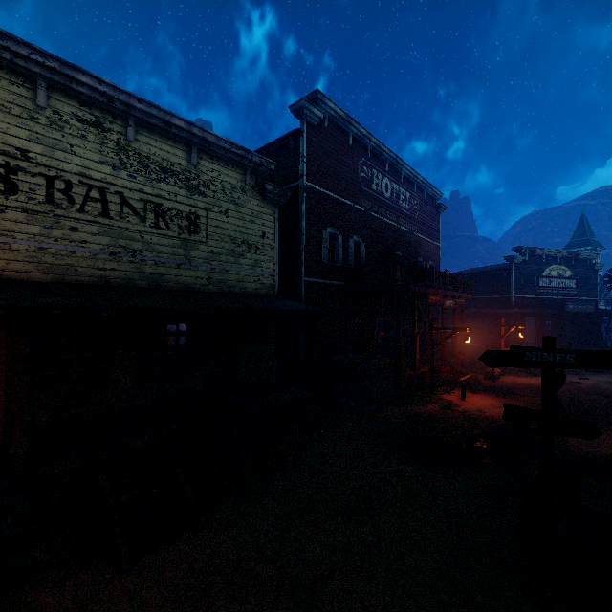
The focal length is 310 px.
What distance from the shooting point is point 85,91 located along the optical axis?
6.85 m

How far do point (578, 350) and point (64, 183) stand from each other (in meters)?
10.1

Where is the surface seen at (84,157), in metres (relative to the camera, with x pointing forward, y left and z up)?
(7.00, 5.07, 3.40)

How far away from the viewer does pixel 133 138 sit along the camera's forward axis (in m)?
7.69

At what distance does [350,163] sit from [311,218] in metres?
4.45

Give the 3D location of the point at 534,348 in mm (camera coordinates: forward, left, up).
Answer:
(4648, -3465, -646)

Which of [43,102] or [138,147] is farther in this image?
[138,147]

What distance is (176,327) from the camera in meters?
8.77

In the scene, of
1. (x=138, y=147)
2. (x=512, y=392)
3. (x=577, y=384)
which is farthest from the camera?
(x=577, y=384)

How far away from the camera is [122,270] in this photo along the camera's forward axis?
7.58 meters

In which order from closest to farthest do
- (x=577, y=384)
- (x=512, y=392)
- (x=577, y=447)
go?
(x=577, y=447)
(x=512, y=392)
(x=577, y=384)

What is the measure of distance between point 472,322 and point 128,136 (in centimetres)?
2824

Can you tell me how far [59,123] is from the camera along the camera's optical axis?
6684mm

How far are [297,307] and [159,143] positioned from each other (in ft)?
19.2

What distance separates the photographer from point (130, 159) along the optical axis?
772 cm

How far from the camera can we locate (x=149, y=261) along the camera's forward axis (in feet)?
26.4

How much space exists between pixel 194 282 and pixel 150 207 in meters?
2.26

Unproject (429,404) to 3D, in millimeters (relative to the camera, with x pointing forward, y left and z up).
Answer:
(12227, -4948, -3955)

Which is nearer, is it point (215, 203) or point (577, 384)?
point (215, 203)

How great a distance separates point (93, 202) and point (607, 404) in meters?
19.6

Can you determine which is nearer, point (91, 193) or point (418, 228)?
point (91, 193)

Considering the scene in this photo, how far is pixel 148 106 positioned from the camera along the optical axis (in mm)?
7734

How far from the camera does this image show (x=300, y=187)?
1259cm
